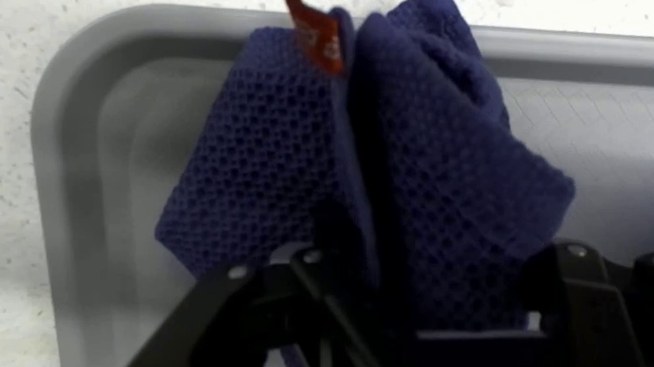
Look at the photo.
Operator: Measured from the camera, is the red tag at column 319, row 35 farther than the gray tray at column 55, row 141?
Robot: No.
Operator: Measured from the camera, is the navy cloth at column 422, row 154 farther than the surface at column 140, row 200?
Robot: No.
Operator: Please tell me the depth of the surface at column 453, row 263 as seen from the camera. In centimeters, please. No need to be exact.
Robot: 13 cm.
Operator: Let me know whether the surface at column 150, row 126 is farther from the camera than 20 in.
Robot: No.
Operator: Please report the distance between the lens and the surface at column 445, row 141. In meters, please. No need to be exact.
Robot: 0.13 m.
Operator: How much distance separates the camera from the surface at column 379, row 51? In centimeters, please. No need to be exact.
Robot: 14 cm.
